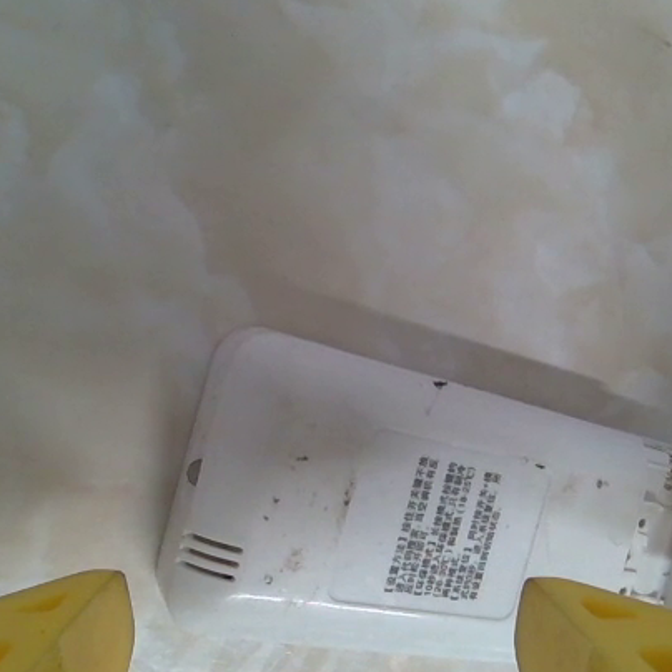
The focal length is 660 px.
> With the camera looking straight north, which compass direction, west or east, leads from the label at column 443, row 534 toward the remote at column 281, row 479?
west
> Suppose a bug flipped the camera feed horizontally. Would the label at column 443, row 534 then show up to the right or left of the remote at column 281, row 479?
left
